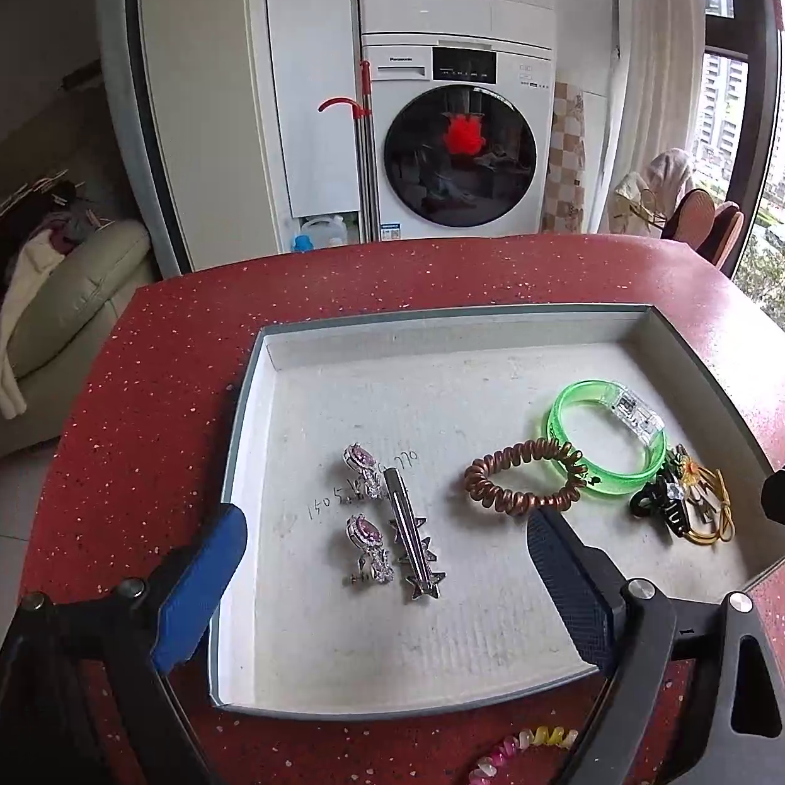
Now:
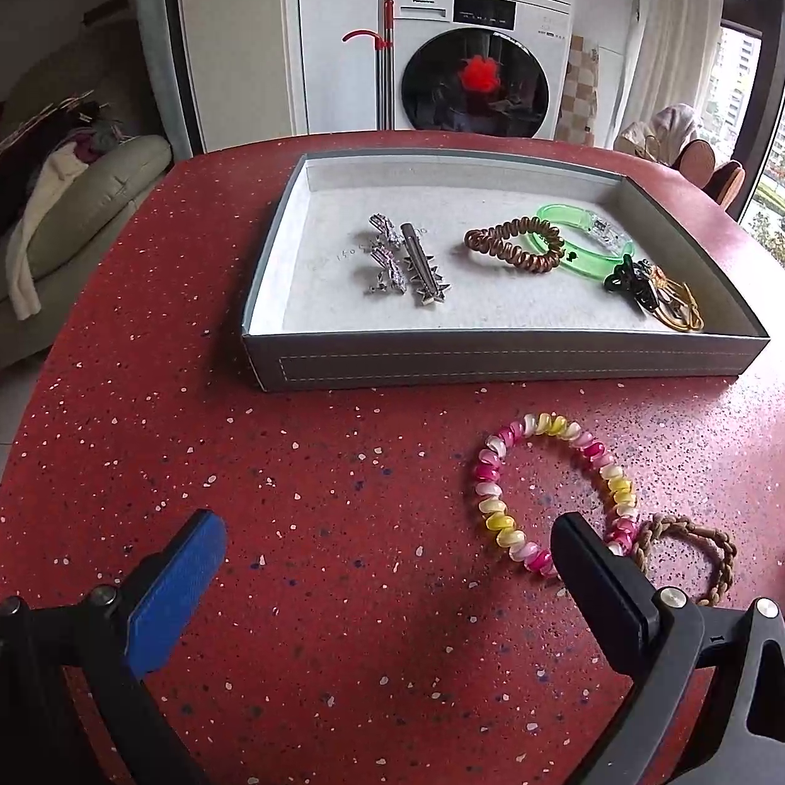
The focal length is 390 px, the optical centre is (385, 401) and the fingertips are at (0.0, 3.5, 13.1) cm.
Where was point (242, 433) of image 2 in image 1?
[228, 744]
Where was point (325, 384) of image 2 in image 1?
[305, 716]
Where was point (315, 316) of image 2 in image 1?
[288, 623]
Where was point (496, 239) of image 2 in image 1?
[505, 479]
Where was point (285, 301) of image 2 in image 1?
[252, 598]
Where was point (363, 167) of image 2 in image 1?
[336, 340]
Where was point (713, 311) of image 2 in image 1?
[745, 503]
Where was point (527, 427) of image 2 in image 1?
[522, 743]
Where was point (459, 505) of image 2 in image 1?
out of view
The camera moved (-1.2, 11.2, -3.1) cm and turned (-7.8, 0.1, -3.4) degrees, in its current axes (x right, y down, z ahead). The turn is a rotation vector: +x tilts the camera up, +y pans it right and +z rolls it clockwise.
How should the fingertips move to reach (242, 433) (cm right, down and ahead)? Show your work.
Match in image 1: (228, 744)
Lens distortion: too large to triangulate
Depth ≈ 15.6 cm
Right of the camera ≈ -6.1 cm
Down from the camera ≈ 1.4 cm
From the fingertips = (right, down, depth) - fingertips = (-6.1, 1.4, 15.6) - (0.0, 3.5, 13.1) = (-6.1, -2.1, 2.5) cm
Between the fingers? no
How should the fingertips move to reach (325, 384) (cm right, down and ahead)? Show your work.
Match in image 1: (305, 716)
Lens distortion: too large to triangulate
Depth ≈ 16.2 cm
Right of the camera = (x - centre x) * depth / focal length = (325 - 385) * 16.2 / 390 = -2.5 cm
Down from the camera = (y - centre y) * depth / focal length = (384 - 401) * 16.2 / 390 = -0.7 cm
From the fingertips = (right, down, depth) - fingertips = (-2.5, -0.7, 16.2) - (0.0, 3.5, 13.1) = (-2.5, -4.2, 3.1) cm
Between the fingers? no
